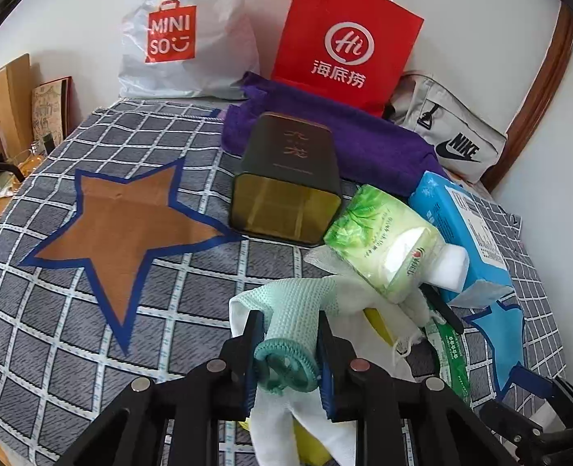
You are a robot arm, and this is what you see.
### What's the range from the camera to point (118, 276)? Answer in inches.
5.8in

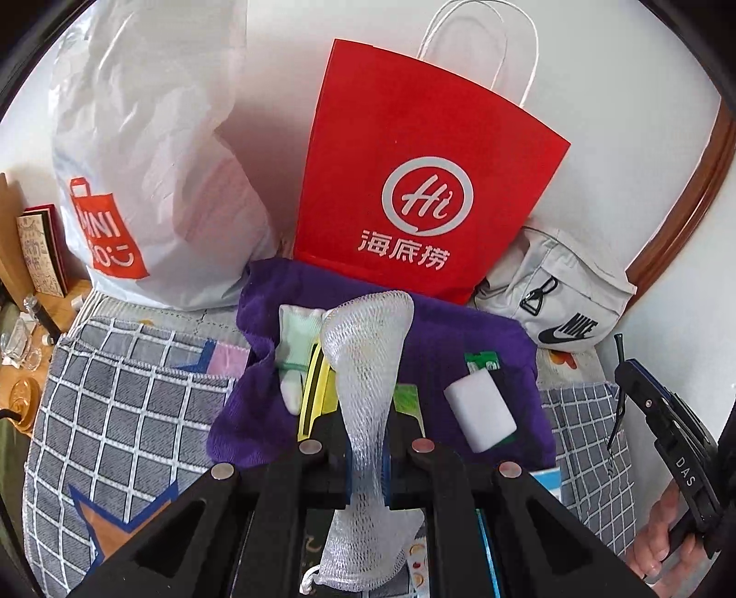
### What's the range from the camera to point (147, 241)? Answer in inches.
6.2in

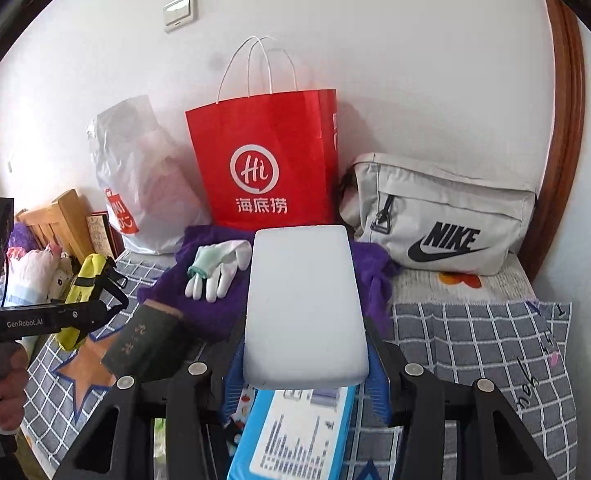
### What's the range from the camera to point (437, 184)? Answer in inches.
12.8in

